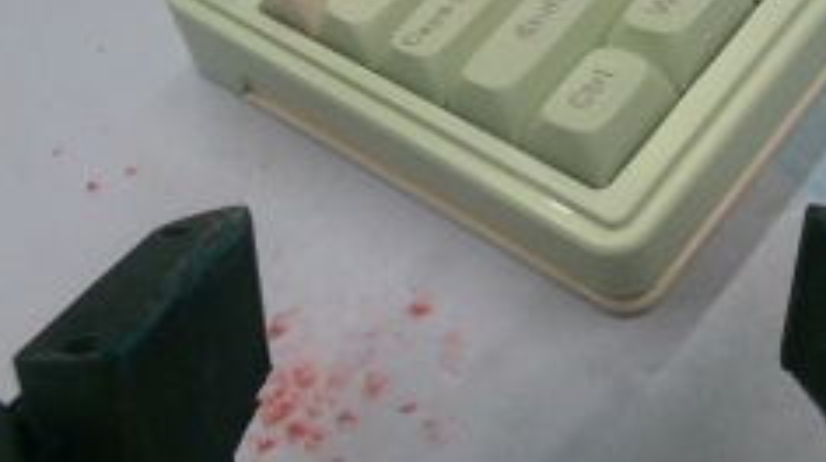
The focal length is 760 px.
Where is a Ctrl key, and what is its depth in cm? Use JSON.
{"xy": [593, 124], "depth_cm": 12.4}
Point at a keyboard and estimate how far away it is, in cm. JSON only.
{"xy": [561, 50], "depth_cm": 13.4}
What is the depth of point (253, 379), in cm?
10.2
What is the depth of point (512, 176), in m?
0.134
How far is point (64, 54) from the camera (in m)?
0.238
